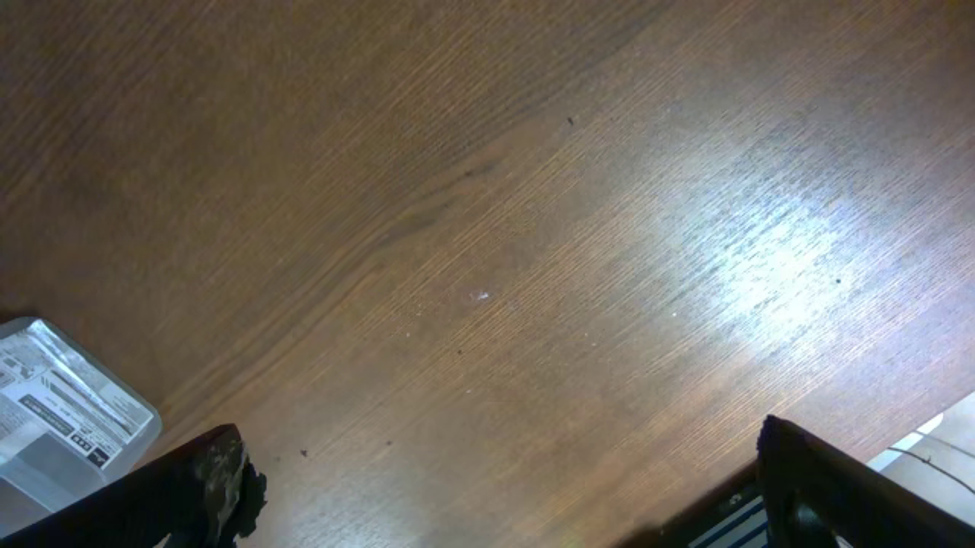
**How far is the container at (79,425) from the end of the gripper fingers?**
About 29.9 cm from the container.

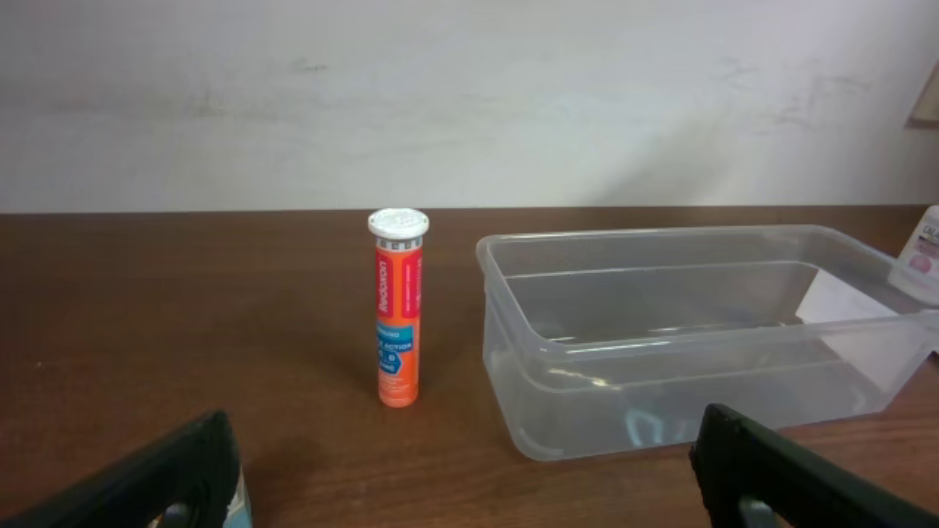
**How far is the white bottle from the end of the gripper fingers?**
About 41.0 cm from the white bottle.

